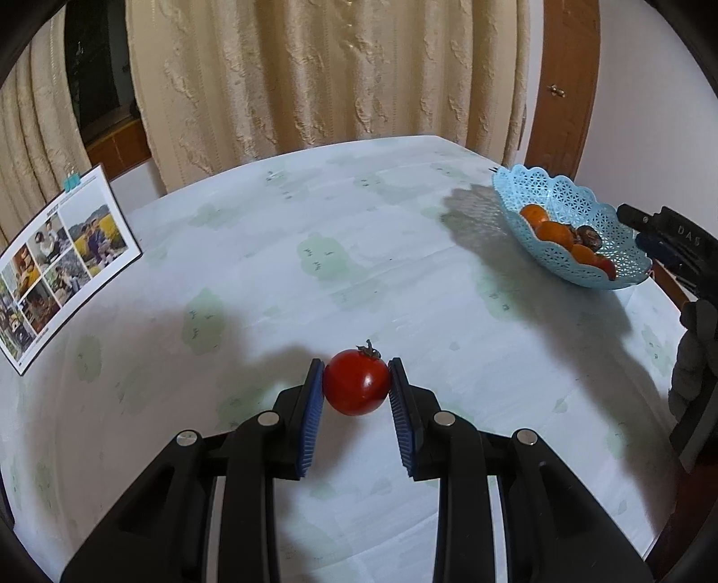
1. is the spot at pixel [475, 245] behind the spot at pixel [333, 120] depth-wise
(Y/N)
N
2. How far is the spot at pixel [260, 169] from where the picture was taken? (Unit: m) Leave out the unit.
0.39
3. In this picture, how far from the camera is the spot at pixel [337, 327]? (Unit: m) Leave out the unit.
0.20
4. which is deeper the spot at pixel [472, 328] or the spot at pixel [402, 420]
spot at pixel [472, 328]
